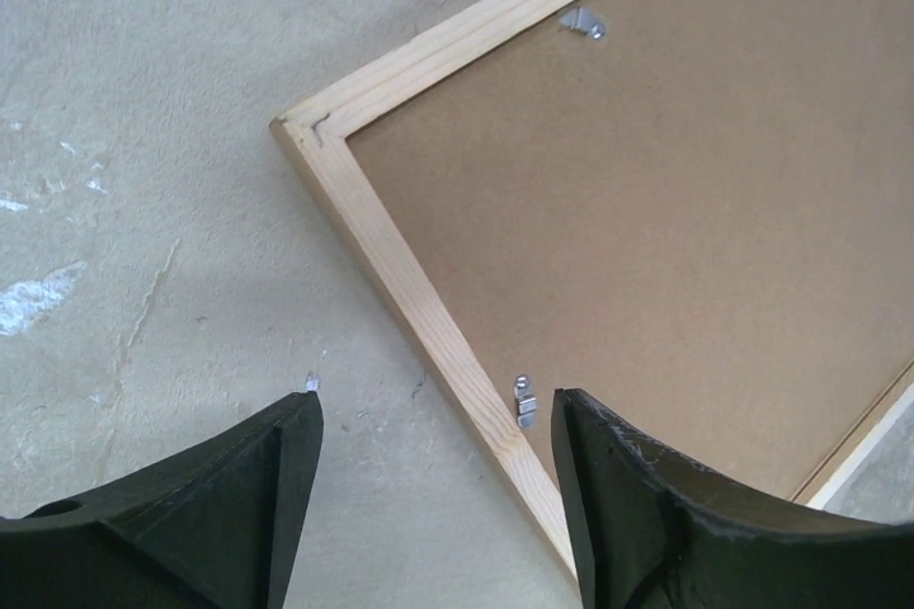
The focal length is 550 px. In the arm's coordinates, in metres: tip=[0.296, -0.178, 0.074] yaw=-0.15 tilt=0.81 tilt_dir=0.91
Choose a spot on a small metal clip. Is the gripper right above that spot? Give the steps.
Small metal clip: at (523, 386)
Going straight down, the gripper lands at: (368, 355)
Gap right in the picture ≈ 0.064 m
Gap up in the picture ≈ -0.018 m
Picture right, in the arm's axes = (cos(yaw), sin(yaw)) = (cos(-0.15), sin(-0.15)) = (0.989, -0.149)
Picture up, in the arm's axes = (-sin(yaw), cos(yaw)) = (0.149, 0.989)
Move = gap right · picture right + gap up · picture up = 0.064 · (0.989, -0.149) + (-0.018) · (0.149, 0.989) = (0.061, -0.027) m
Goal = tip + move = (0.296, -0.178) + (0.061, -0.027) = (0.357, -0.205) m
Distance to move = √(0.061² + (-0.027)²) = 0.067 m
Lined up (within 0.02 m)? 0.067 ≥ 0.02, so no
